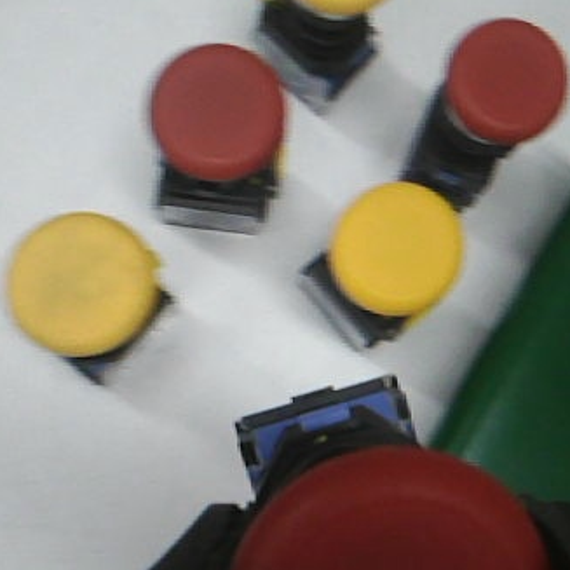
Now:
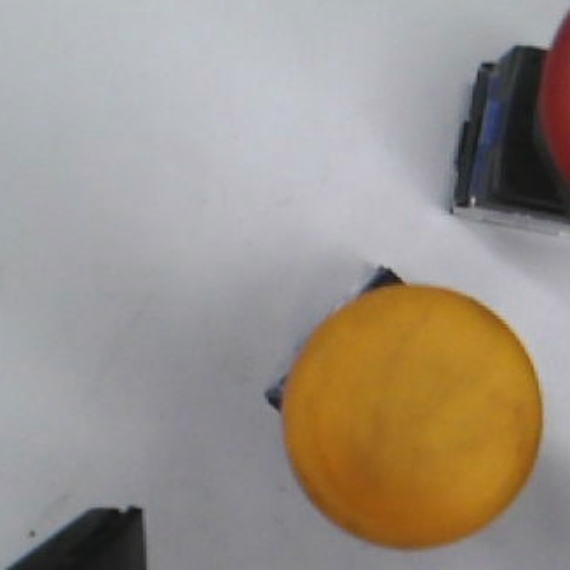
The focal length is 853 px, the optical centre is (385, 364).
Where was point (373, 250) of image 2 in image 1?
hidden
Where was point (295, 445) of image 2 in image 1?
[11, 297]
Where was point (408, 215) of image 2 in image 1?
[134, 224]
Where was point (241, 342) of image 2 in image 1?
hidden
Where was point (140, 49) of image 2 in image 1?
out of view
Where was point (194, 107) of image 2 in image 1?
out of view
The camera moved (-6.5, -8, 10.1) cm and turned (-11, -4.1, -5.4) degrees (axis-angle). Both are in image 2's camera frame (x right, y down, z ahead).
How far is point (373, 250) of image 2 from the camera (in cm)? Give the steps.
In image 1: hidden, so can't triangulate
Depth by eye ≈ 19.1 cm
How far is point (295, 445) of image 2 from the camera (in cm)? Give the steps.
In image 1: (11, 297)
Lens distortion: small
Without the rotation = (11, 297) rotated by (11, 4.1, 5.4) degrees = (85, 99)
Parallax in y = 99 - 445 = -346 px
Pixels from centre = 99 - 364 = -265 px
Depth = (focal length × move down - pixels from centre × move ahead) / parallax = (853 × (-8) - (-265) × 10.1) / (-346) = (-6824 - (-2676.5)) / (-346) = -4147.5 / (-346) = 12.0 cm
